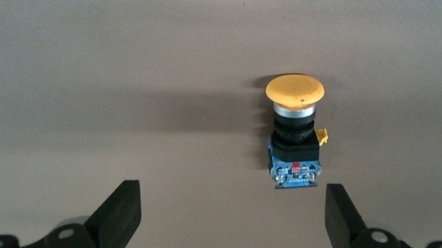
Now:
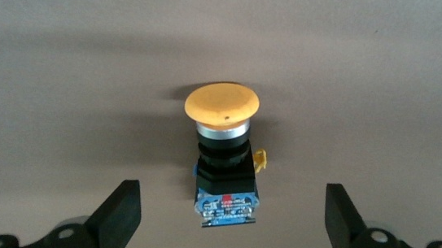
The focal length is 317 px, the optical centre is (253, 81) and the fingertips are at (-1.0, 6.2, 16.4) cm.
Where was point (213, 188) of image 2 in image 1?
[286, 156]
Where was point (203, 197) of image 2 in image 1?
[277, 164]
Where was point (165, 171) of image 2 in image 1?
[245, 141]
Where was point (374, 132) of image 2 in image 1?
[416, 115]
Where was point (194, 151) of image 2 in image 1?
[270, 126]
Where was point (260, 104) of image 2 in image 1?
[324, 91]
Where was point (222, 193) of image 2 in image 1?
[293, 160]
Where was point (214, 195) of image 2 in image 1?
[286, 162]
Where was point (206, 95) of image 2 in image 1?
[282, 83]
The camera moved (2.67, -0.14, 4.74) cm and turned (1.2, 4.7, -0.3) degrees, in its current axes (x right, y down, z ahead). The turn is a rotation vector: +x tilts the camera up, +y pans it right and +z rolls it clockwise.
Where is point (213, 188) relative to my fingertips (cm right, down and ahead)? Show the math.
Match in image 1: (286, 156)
Lens distortion: small
Without the rotation = (286, 156) rotated by (-1.2, -4.7, 0.3) degrees = (260, 163)
Disparity in x = 260 - 213 = 47 px
Pixels from centre = 260 - 253 = 7 px
Depth = (focal length × move right - pixels from centre × move ahead) / disparity = (317 × 2.67 - 7 × 4.74) / 47 = (846.39 - 33.18) / 47 = 813.21 / 47 = 17.3 cm
Right of the camera = (x - centre x) × depth / focal length = (213 - 253) × 17.3 / 317 = -2.2 cm
Down from the camera = (y - centre y) × depth / focal length = (188 - 81) × 17.3 / 317 = 5.8 cm
From the fingertips = (right, down, depth) - fingertips = (-2.2, 5.8, 17.3) - (-1.0, 6.2, 16.4) = (-1.2, -0.4, 0.9) cm
Between the fingers? maybe
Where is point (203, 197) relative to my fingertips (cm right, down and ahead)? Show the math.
Match in image 1: (277, 164)
Lens distortion: small
Without the rotation = (277, 164) rotated by (-1.2, -4.7, 0.3) degrees = (251, 171)
Disparity in x = 251 - 203 = 48 px
Pixels from centre = 251 - 253 = -2 px
Depth = (focal length × move right - pixels from centre × move ahead) / disparity = (317 × 2.67 - (-2) × 4.74) / 48 = (846.39 - (-9.48)) / 48 = 855.87 / 48 = 17.8 cm
Right of the camera = (x - centre x) × depth / focal length = (203 - 253) × 17.8 / 317 = -2.8 cm
Down from the camera = (y - centre y) × depth / focal length = (197 - 81) × 17.8 / 317 = 6.5 cm
From the fingertips = (right, down, depth) - fingertips = (-2.8, 6.5, 17.8) - (-1.0, 6.2, 16.4) = (-1.8, 0.3, 1.4) cm
Between the fingers? maybe
